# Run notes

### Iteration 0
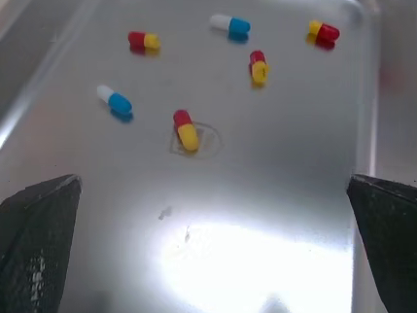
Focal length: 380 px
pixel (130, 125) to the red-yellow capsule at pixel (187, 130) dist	1 inch

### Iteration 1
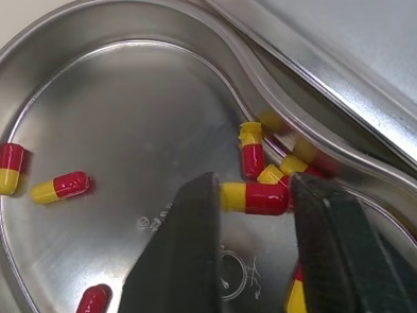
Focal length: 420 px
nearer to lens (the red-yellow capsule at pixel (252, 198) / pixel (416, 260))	the red-yellow capsule at pixel (252, 198)
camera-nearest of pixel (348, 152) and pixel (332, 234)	pixel (332, 234)
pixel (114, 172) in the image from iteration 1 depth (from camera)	6 inches
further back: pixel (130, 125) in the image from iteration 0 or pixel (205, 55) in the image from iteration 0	pixel (205, 55) in the image from iteration 0
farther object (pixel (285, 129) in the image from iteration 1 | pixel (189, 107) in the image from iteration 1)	pixel (189, 107) in the image from iteration 1
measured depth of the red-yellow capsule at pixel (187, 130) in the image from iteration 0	7 inches
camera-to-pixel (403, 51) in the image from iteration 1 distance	6 inches
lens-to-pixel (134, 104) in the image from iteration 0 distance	8 inches
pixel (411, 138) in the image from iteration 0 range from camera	6 inches
